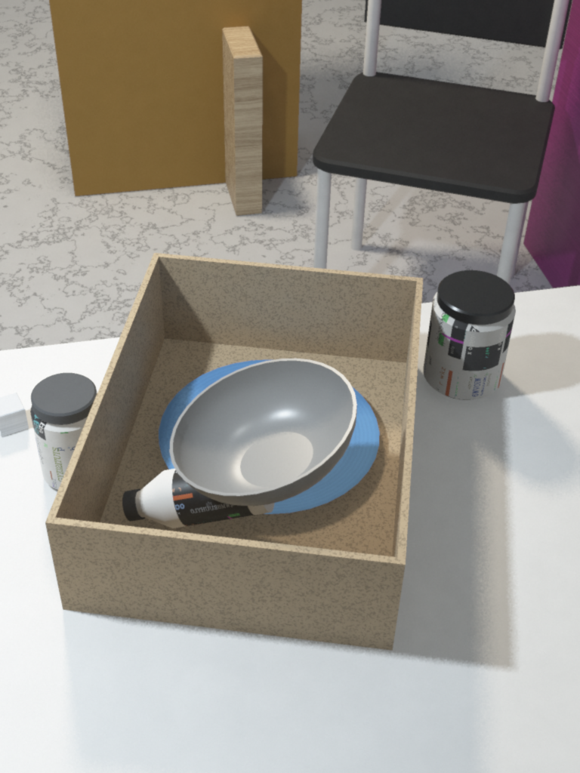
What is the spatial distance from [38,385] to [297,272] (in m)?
0.31

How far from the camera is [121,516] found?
3.385ft

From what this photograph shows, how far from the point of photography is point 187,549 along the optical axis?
0.87 metres

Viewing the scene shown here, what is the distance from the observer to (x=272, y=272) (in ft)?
3.80

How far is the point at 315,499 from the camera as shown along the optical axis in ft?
3.40

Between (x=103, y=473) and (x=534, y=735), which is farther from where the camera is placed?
(x=103, y=473)

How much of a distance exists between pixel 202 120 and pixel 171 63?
0.17 metres

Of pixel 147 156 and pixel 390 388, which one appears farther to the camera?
pixel 147 156

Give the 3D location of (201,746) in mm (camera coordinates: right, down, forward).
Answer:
(-72, 294, 853)

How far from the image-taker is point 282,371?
1.00 metres

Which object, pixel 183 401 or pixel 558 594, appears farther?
pixel 183 401

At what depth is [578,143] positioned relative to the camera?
2284 mm

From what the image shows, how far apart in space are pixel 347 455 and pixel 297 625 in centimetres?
22.3

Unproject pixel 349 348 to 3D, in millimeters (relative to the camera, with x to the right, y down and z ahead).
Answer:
(69, -44, 1214)

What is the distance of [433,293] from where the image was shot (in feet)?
8.14

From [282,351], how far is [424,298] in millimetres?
1290

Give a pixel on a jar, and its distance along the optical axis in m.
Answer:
(469, 334), 1.107 m

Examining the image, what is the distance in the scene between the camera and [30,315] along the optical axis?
93.81 inches
